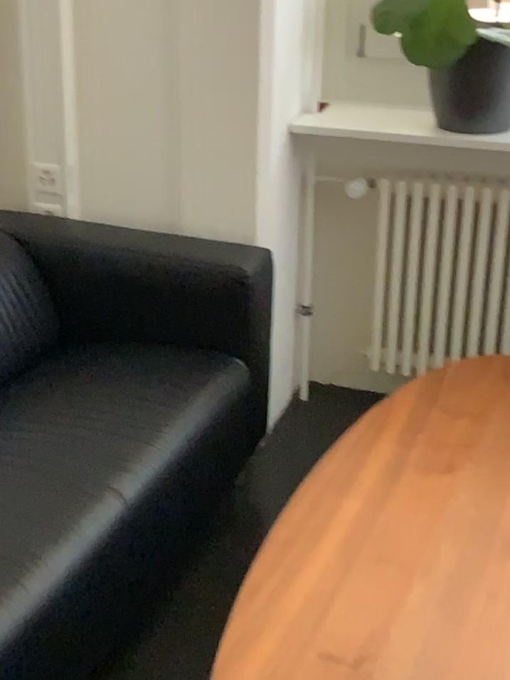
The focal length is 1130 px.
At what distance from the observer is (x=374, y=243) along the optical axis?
133 inches

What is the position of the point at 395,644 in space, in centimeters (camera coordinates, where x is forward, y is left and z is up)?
(184, -22, -48)

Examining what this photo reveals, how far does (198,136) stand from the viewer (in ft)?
9.72

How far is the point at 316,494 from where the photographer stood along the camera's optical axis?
2.25 metres

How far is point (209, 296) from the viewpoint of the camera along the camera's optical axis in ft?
9.28

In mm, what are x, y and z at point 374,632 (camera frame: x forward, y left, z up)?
(1863, -190, -469)

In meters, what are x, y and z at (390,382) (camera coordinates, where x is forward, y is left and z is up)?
(3.51, -0.41, -0.13)

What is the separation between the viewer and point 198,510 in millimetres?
2758

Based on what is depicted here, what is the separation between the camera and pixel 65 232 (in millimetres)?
2914

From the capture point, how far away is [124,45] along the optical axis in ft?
9.70

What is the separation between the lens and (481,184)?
3126mm

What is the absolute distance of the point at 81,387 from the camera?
2597 millimetres
